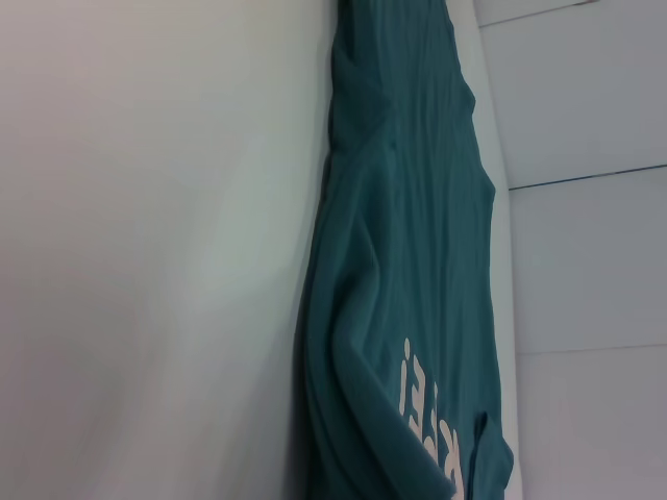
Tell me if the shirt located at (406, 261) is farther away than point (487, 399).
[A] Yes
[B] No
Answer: B
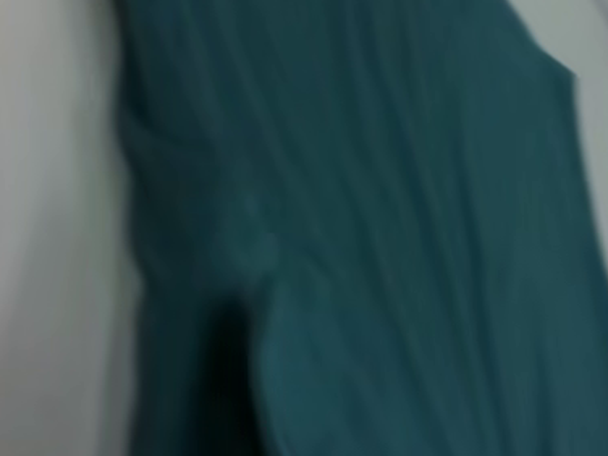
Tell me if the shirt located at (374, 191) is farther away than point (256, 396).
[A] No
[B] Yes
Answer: B
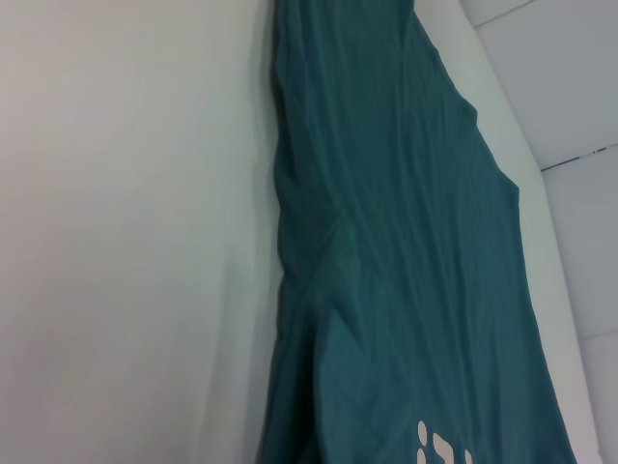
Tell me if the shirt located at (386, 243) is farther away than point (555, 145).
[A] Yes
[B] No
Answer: B
